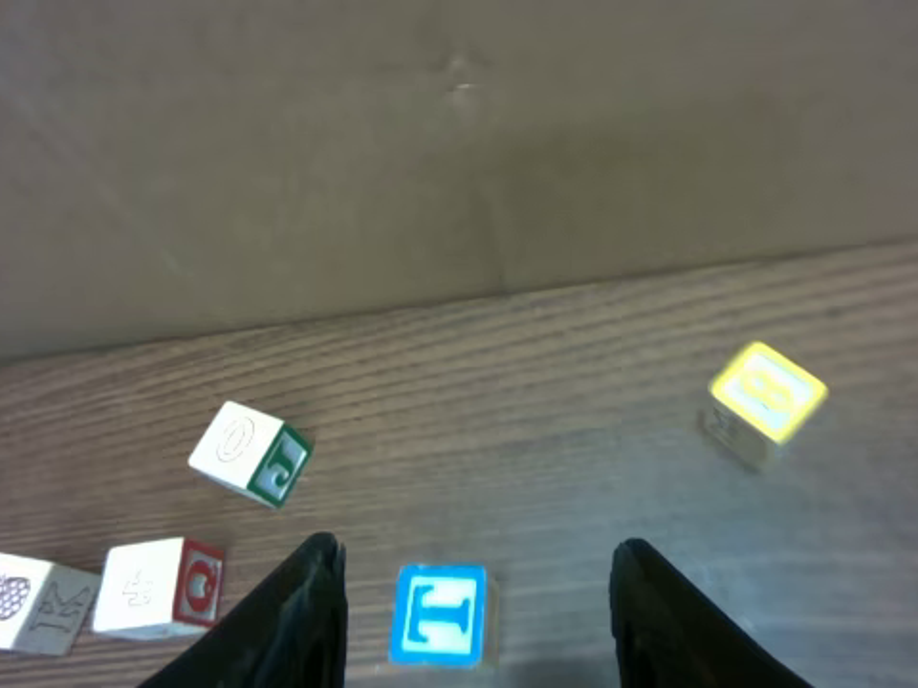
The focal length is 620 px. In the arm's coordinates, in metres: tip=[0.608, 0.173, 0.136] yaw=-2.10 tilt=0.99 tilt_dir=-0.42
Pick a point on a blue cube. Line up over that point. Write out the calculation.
Blue cube: pixel (437, 639)
Where the gripper would land: (557, 653)
Error right in the image: about -0.035 m
Error up in the image: about 0.001 m
Image right, in the arm's axes = (cos(yaw), sin(yaw)) = (cos(-2.10), sin(-2.10)) = (-0.505, -0.863)
Image up, in the arm's axes = (-sin(yaw), cos(yaw)) = (0.863, -0.505)
Move = error right * image right + error up * image up = -0.035 * (-0.505, -0.863) + 0.001 * (0.863, -0.505) = (0.019, 0.030) m
Goal = tip + move = (0.608, 0.173) + (0.019, 0.030) = (0.627, 0.203) m
Length of the move = sqrt(0.019^2 + 0.030^2) = 0.036 m
Already lined up (within 0.02 m)? 0.036 >= 0.02, so no
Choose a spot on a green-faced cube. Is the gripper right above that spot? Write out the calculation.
Green-faced cube: pixel (251, 451)
Where the gripper would land: (557, 653)
Error right in the image: about -0.114 m
Error up in the image: about 0.068 m
Image right, in the arm's axes = (cos(yaw), sin(yaw)) = (cos(-2.10), sin(-2.10)) = (-0.505, -0.863)
Image up, in the arm's axes = (-sin(yaw), cos(yaw)) = (0.863, -0.505)
Move = error right * image right + error up * image up = -0.114 * (-0.505, -0.863) + 0.068 * (0.863, -0.505) = (0.116, 0.064) m
Goal = tip + move = (0.608, 0.173) + (0.116, 0.064) = (0.724, 0.237) m
Length of the move = sqrt(0.116^2 + 0.064^2) = 0.132 m
Lined up (within 0.02 m)? 0.132 >= 0.02, so no
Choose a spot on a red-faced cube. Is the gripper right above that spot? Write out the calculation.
Red-faced cube: pixel (157, 604)
Where the gripper would land: (557, 653)
Error right in the image: about -0.136 m
Error up in the image: about 0.013 m
Image right, in the arm's axes = (cos(yaw), sin(yaw)) = (cos(-2.10), sin(-2.10)) = (-0.505, -0.863)
Image up, in the arm's axes = (-sin(yaw), cos(yaw)) = (0.863, -0.505)
Move = error right * image right + error up * image up = -0.136 * (-0.505, -0.863) + 0.013 * (0.863, -0.505) = (0.080, 0.111) m
Goal = tip + move = (0.608, 0.173) + (0.080, 0.111) = (0.688, 0.284) m
Length of the move = sqrt(0.080^2 + 0.111^2) = 0.137 m
Lined up (within 0.02 m)? 0.137 >= 0.02, so no
